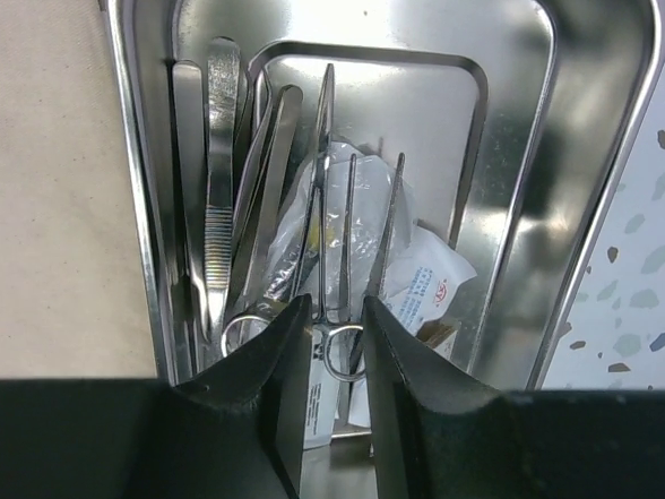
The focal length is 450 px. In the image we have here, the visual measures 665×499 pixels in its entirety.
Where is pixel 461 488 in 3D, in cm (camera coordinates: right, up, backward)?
(1.4, -2.7, -4.9)

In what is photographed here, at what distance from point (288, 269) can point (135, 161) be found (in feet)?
0.254

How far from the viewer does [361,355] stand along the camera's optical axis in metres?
0.200

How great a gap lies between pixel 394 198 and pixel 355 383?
104mm

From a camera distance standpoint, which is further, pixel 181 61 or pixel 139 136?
pixel 181 61

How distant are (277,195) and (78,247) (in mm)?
80

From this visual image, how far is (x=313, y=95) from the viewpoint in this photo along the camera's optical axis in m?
0.165

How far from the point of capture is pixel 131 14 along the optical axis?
106 millimetres

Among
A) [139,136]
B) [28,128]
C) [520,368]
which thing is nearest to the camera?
[139,136]

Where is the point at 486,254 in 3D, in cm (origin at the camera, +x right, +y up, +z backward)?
(7.4, -0.2, -21.2)

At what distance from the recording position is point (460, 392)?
69 millimetres

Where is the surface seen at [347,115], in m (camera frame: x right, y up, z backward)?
(0.006, 0.051, -0.171)

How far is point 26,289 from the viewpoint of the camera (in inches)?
6.94

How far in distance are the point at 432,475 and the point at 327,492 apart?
188mm

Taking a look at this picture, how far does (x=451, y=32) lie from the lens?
16.3cm

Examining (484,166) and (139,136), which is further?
(484,166)

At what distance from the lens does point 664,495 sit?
2.8 cm

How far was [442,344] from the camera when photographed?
0.740 feet

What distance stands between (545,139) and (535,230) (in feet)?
0.125

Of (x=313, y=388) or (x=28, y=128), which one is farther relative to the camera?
(x=313, y=388)

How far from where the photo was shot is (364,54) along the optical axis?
16.2 cm

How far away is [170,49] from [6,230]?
91 mm

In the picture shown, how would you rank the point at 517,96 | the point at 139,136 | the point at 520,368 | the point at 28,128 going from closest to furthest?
the point at 139,136 → the point at 28,128 → the point at 517,96 → the point at 520,368
